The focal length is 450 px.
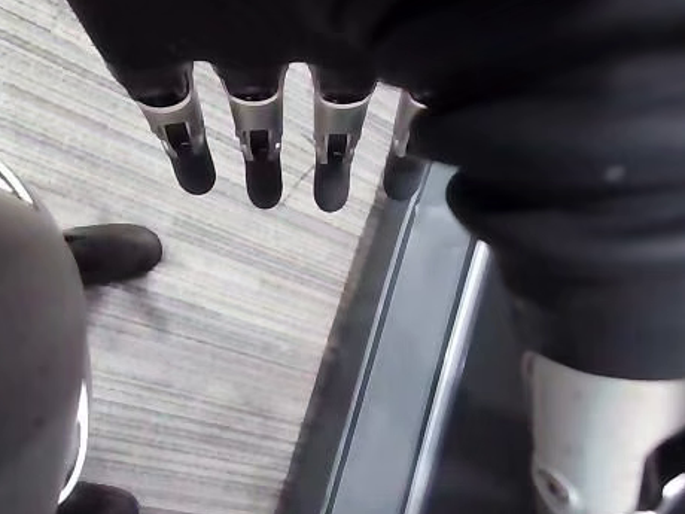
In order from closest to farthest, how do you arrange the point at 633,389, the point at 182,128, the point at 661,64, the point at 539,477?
the point at 661,64 < the point at 633,389 < the point at 539,477 < the point at 182,128

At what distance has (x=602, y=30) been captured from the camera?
49 mm

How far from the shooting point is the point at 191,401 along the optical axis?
540mm

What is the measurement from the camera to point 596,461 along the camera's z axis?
0.08 m

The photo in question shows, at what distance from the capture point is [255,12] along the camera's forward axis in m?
0.08

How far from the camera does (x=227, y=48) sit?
0.10 meters

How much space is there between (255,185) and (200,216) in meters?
0.40

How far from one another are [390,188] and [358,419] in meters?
0.42

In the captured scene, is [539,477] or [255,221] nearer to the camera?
[539,477]

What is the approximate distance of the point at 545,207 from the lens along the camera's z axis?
0.06 meters

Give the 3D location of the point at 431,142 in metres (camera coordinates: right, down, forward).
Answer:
(0.014, -0.017, 0.073)

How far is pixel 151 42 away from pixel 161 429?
53.3 centimetres

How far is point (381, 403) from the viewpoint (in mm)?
517

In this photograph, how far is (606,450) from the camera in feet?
0.26

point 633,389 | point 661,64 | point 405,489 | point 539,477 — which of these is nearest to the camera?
point 661,64

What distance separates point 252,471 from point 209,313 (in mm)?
219

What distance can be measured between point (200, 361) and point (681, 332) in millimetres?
547

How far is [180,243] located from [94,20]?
485 millimetres

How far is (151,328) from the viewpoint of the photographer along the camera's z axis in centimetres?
52.7

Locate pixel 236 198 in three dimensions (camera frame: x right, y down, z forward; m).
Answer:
(-0.134, -0.072, 0.572)

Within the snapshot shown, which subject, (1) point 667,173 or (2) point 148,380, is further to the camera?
(2) point 148,380

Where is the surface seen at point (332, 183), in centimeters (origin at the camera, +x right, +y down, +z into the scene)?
(-0.4, -2.7, 17.2)
